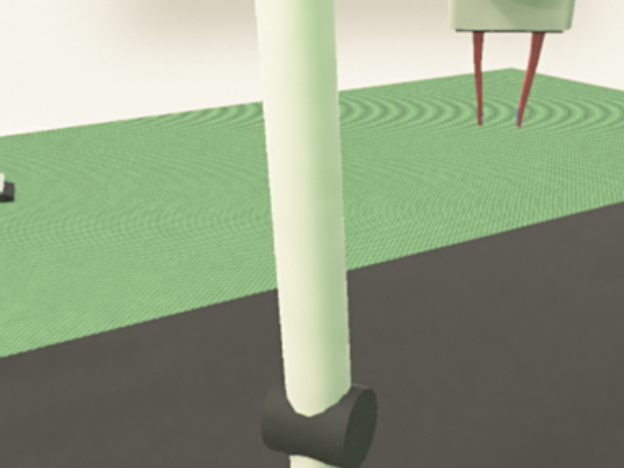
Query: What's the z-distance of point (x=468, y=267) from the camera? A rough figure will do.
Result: 130 cm.
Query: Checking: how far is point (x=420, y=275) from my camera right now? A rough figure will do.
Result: 127 cm.
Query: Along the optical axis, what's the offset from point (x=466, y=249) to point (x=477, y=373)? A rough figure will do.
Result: -36 cm.
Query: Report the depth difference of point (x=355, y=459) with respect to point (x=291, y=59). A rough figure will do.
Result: 11 cm.
